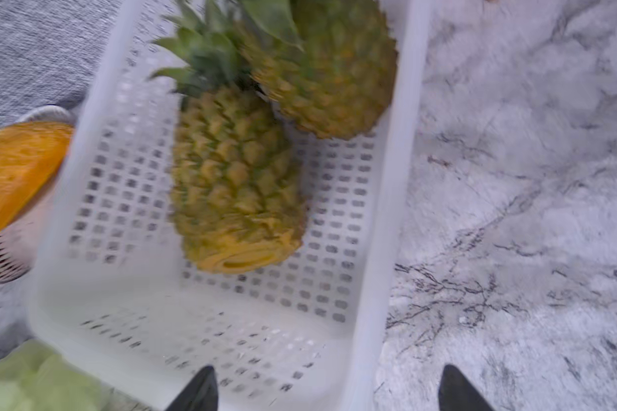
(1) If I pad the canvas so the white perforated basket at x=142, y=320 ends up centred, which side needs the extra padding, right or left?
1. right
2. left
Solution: 2.
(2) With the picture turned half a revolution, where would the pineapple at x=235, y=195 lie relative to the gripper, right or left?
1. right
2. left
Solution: 1.
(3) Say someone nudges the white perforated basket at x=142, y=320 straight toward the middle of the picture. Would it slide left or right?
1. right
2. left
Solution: 1.
